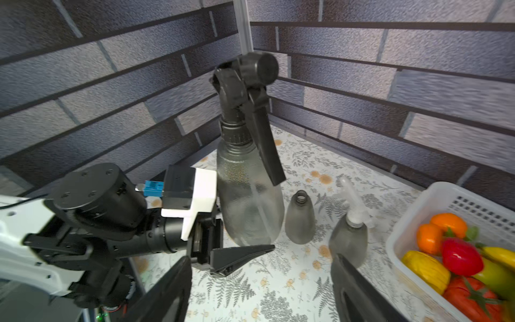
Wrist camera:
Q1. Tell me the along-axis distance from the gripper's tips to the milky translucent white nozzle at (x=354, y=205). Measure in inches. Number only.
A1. 8.1

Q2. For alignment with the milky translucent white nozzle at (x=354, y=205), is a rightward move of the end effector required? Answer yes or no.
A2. yes

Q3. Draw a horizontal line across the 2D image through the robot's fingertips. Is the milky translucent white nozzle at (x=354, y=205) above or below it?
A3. above

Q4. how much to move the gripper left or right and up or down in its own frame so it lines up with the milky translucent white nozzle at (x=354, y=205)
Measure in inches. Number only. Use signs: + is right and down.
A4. 6.8, 5.1

